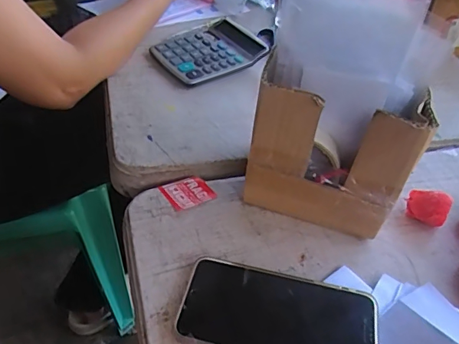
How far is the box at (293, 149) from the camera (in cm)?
41.5
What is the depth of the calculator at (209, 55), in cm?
65.9
